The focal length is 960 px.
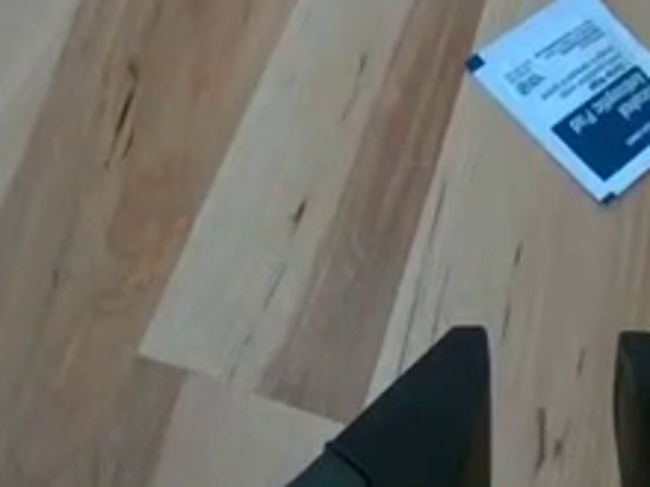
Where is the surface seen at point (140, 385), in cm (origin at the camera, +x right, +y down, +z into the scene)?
(-3.3, 2.6, 18.5)

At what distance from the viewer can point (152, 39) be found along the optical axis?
221 mm

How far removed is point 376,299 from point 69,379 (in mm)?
61

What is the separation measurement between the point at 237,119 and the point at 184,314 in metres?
0.047

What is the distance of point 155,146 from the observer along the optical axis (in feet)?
0.685

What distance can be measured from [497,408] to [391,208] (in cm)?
5.0

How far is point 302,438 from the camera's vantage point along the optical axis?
0.609 feet

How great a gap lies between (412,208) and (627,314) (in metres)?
0.055

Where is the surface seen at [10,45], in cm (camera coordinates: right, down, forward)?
(-6.5, -4.2, 21.3)

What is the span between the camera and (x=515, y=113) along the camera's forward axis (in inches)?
9.08

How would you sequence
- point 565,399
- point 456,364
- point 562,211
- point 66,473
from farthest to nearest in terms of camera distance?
point 562,211, point 565,399, point 66,473, point 456,364

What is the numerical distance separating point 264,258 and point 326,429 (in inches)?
1.49

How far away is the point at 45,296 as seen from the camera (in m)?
0.190

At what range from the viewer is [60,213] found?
198 mm

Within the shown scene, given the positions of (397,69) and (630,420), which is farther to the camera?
(397,69)

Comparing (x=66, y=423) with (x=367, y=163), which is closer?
(x=66, y=423)

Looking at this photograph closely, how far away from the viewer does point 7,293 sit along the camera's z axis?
0.621 ft

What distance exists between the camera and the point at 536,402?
7.76 inches

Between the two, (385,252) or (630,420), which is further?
(385,252)

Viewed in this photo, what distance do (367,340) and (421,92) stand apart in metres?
0.066

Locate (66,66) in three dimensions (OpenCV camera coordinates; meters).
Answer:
(-0.054, -0.038, 0.213)

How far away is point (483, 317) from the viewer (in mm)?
204

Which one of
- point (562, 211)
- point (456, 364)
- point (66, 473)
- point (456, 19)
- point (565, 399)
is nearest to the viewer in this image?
point (456, 364)
